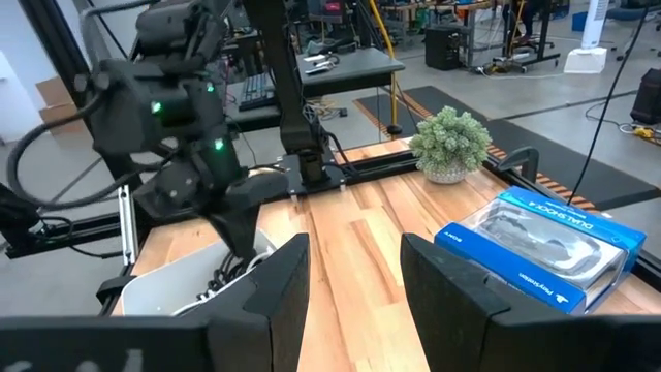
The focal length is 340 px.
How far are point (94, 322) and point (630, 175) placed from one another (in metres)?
2.884

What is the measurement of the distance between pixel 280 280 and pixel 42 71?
597.2 cm

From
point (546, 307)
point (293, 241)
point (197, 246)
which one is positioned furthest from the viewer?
point (197, 246)

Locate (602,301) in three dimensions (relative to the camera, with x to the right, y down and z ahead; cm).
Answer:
(34.0, 13.9, 41.0)

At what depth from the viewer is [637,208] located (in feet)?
6.097

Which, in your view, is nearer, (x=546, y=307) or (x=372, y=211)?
(x=546, y=307)

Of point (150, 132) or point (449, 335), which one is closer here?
point (449, 335)

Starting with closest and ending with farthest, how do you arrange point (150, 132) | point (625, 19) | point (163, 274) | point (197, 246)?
point (150, 132)
point (163, 274)
point (197, 246)
point (625, 19)

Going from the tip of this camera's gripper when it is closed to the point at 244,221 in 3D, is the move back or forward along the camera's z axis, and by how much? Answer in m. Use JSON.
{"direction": "forward", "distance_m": 0.273}

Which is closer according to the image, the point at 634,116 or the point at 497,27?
the point at 634,116

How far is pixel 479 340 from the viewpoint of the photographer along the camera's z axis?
2.36 inches

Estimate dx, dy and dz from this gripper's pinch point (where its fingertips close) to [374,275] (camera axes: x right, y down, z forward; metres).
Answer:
(0.060, 0.114, 0.404)

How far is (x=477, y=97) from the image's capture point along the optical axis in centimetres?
377.3

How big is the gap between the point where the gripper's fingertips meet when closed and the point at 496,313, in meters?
0.054

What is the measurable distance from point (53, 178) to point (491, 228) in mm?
4203

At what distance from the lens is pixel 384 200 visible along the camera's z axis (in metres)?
0.681

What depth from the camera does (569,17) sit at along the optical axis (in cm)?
544.8

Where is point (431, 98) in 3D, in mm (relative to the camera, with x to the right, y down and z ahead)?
(1225, -1073, 3978)

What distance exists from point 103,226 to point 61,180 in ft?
11.172

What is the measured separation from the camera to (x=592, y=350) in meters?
0.037

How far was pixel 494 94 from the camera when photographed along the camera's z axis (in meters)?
3.797

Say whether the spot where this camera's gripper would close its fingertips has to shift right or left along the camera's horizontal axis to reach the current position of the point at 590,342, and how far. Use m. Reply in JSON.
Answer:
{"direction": "right", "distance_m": 0.019}

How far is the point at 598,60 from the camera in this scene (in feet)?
12.688

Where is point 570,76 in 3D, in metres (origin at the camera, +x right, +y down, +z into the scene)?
(2.893, -1.334, 3.954)

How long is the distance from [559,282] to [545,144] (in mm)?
2743

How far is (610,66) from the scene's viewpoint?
13.254ft

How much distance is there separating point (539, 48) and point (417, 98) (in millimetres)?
1912
